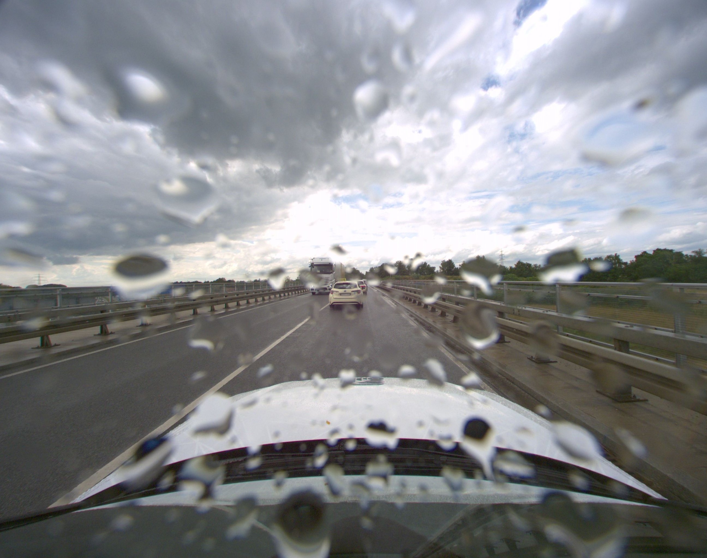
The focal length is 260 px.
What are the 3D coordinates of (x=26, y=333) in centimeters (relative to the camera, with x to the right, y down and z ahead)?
(-681, 114, 543)

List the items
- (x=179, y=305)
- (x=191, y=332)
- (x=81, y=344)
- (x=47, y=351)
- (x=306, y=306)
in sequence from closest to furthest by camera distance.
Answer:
1. (x=47, y=351)
2. (x=81, y=344)
3. (x=191, y=332)
4. (x=179, y=305)
5. (x=306, y=306)

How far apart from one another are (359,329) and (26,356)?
277 inches

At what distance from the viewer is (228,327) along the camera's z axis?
8.44m

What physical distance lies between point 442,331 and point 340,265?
2944 cm

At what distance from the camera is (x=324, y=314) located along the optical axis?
11225 millimetres

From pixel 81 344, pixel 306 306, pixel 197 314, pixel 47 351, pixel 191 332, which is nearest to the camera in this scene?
pixel 47 351

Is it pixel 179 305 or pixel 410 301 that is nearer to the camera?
pixel 179 305

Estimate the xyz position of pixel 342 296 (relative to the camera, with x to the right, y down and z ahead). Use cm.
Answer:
(-75, 92, 1297)

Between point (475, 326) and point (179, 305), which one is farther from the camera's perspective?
point (179, 305)

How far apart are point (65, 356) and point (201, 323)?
379 cm

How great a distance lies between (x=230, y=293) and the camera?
14.3 meters

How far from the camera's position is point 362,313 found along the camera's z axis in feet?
37.5

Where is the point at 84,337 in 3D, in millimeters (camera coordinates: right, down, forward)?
(-7183, 1570, 6939)

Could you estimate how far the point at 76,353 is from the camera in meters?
5.74

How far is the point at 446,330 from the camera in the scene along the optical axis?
23.4 feet

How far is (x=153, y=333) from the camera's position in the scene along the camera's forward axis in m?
7.74

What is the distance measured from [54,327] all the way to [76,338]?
38.6 inches

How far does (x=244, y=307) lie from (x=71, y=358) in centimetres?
899

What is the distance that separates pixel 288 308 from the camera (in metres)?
14.1

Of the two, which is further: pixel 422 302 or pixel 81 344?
pixel 422 302

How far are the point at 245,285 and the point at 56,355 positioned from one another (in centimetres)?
1857

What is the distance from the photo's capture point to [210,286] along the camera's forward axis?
18.2 meters
